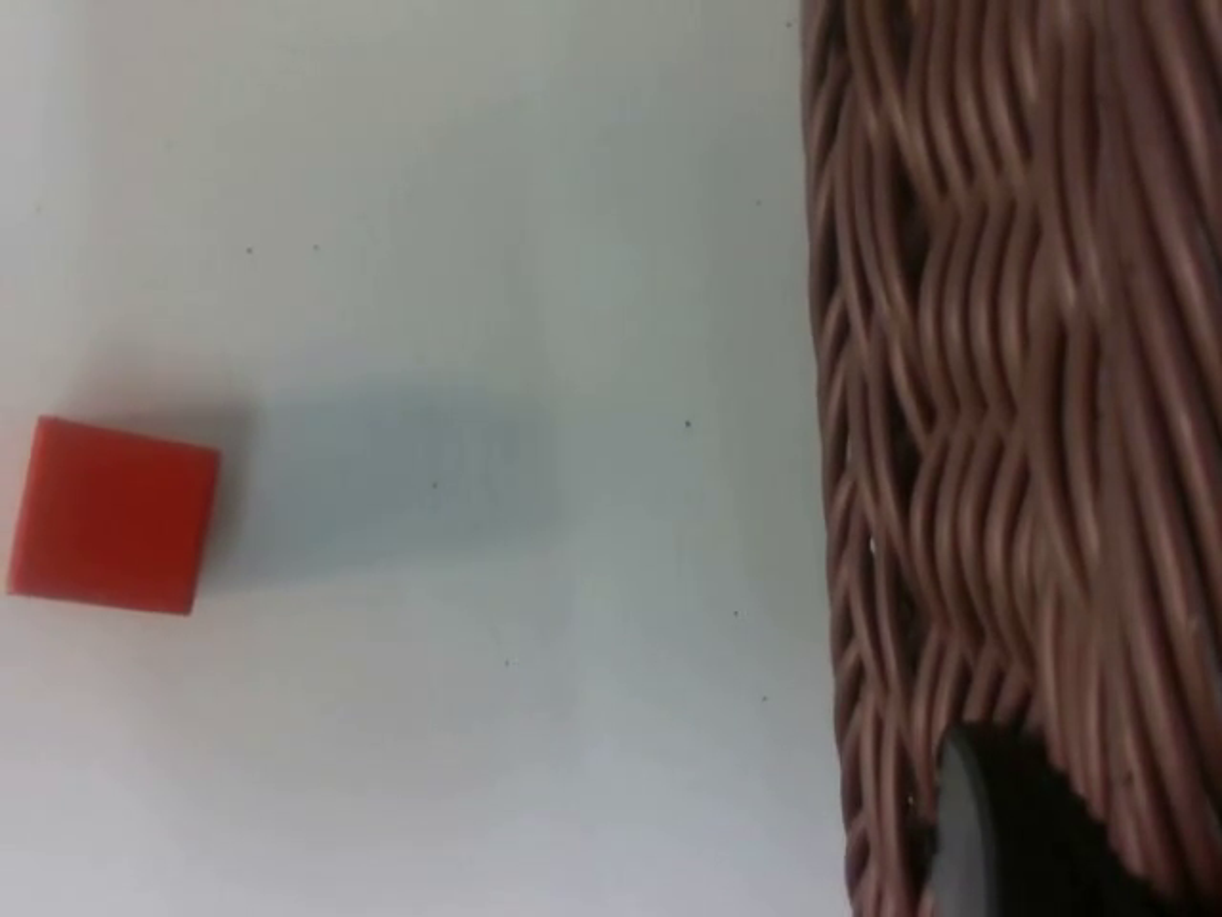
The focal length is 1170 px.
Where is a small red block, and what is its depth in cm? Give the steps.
Location: (117, 505)
Opposite edges: (97, 605), (130, 434)
Span in the image = √((130 − 97)² + (605 − 434)²) = 174 px
Real span ≈ 3.0 cm
Distance = focal length × real span ÷ span in the image = 1170 × 3.0 ÷ 174 = 20.2 cm
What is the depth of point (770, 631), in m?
0.294
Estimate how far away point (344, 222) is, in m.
0.248
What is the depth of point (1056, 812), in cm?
9.7
